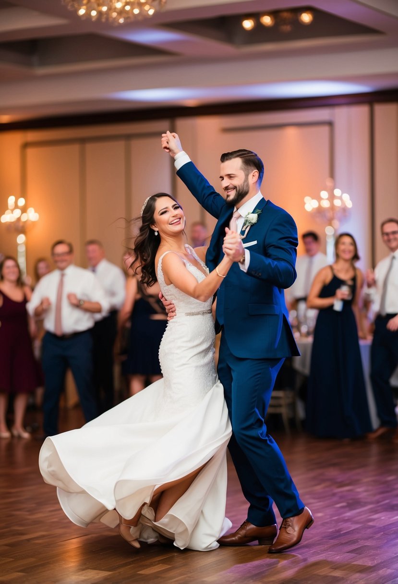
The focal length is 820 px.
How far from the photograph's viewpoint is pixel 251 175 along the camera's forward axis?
10.8ft

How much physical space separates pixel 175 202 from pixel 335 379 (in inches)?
148

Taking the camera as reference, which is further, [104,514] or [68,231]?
[68,231]

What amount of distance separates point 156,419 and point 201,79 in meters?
5.92

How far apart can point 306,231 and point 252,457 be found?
257 inches

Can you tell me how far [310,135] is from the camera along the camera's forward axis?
9.65 m

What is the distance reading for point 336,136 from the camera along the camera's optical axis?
31.2 ft

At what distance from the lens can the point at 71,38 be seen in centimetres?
890

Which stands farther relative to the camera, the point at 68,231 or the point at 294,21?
the point at 68,231

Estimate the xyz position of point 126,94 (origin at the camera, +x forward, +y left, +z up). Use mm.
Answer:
(9070, 795, 2181)

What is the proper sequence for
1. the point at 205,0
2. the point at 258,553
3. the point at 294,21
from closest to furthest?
the point at 258,553 → the point at 205,0 → the point at 294,21

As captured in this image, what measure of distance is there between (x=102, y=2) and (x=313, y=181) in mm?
4307

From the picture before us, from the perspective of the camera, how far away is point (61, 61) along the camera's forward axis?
889cm

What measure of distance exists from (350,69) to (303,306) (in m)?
2.42

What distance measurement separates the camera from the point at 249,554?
10.8ft

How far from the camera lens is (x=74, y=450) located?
327cm

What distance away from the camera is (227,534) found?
3.51 meters

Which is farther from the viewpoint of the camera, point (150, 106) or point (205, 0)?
point (150, 106)

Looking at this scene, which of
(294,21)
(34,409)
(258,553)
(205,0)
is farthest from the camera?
(34,409)

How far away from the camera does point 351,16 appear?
22.8 feet

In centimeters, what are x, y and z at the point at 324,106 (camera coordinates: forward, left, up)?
(946, -145, 213)

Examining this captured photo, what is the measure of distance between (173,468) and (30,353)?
449 centimetres

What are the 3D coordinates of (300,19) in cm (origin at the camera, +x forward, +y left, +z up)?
(790, -97, 261)
